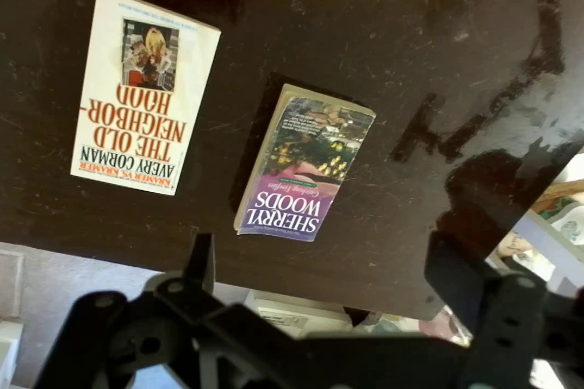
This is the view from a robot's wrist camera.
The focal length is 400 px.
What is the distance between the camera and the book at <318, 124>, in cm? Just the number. 40.1
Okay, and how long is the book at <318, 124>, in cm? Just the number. 16.8
